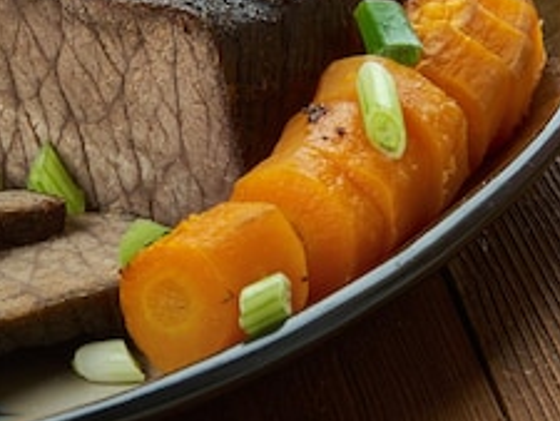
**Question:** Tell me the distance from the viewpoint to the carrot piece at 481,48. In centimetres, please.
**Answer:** around 58.5 cm

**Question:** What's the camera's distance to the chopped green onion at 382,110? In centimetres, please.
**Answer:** around 54.9 cm

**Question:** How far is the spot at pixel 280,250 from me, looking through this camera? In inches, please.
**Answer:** around 20.7 in

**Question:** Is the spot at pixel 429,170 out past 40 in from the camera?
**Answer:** no

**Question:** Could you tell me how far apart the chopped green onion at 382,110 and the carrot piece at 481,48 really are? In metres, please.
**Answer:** around 0.048 m

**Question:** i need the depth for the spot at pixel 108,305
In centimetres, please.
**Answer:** around 53.9 cm

